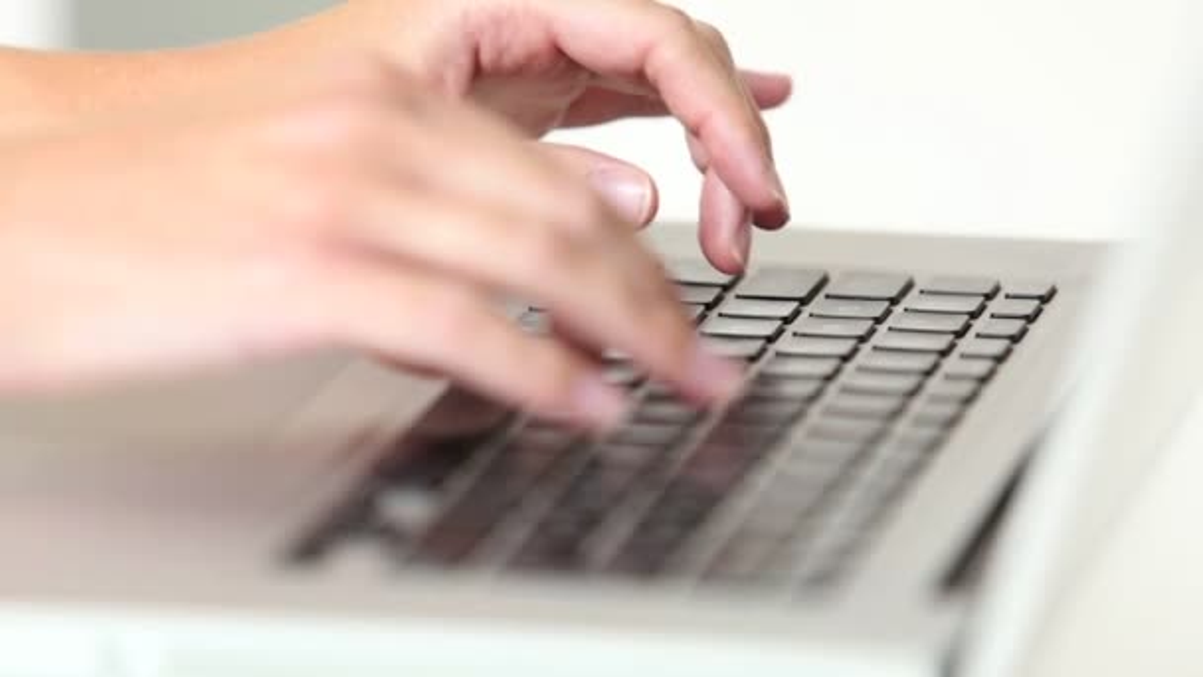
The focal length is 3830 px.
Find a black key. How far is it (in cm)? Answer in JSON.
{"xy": [782, 284], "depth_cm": 82.4}
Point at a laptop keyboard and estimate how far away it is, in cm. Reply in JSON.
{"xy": [731, 460], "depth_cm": 66.2}
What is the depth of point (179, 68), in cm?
92.0
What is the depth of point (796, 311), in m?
0.796
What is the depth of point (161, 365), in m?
0.643
